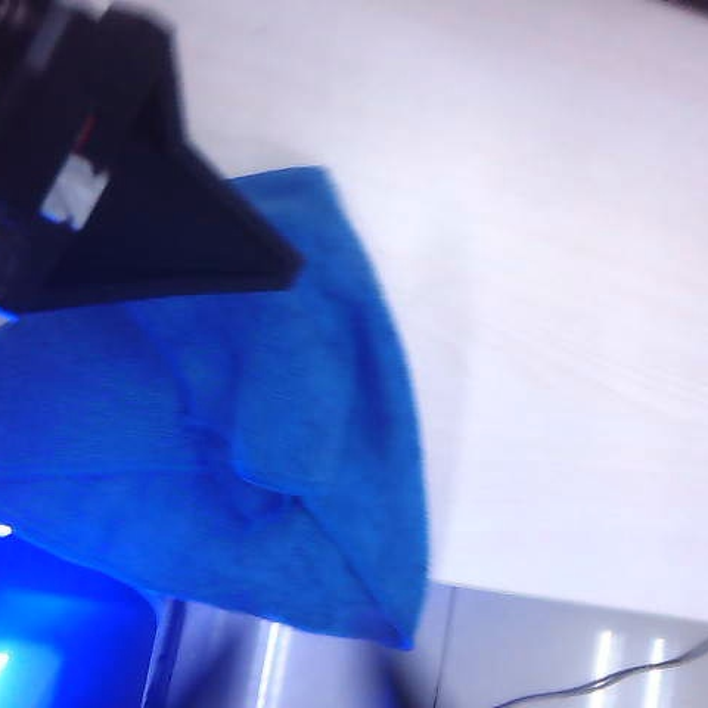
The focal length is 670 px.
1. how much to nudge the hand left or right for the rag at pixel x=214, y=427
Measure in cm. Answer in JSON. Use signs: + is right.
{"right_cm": -5.7}
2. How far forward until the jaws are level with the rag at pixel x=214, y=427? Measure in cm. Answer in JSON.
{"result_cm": 15.3}
